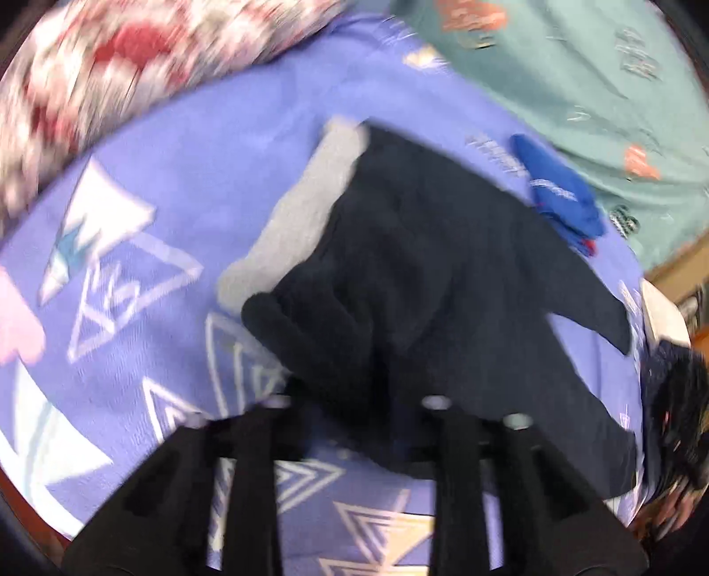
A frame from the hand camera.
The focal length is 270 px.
Query: Which is nearer in depth, the surface at <368, 91> or the surface at <165, 148>?
a) the surface at <368, 91> b) the surface at <165, 148>
Result: b
Query: hey which is further back, the surface at <372, 98> or the surface at <316, 169>
a) the surface at <372, 98> b) the surface at <316, 169>
Result: a
Query: How far off is the surface at <333, 51> from whoever took this picture?
a) 344 millimeters b) 578 millimeters c) 122 millimeters d) 205 millimeters
Result: a
Query: Compared with the surface at <194, 157>, is the surface at <486, 193> closer to the camera?
a) No b) Yes
Result: a
Query: Could you work out the distance between the surface at <316, 169> and the surface at <486, 193>?
a) 34 millimeters b) 60 millimeters c) 192 millimeters d) 108 millimeters
Result: c
Query: Estimate the true distance between the surface at <194, 157> and the surface at <333, 51>.
a) 198 millimeters b) 347 millimeters
Result: b
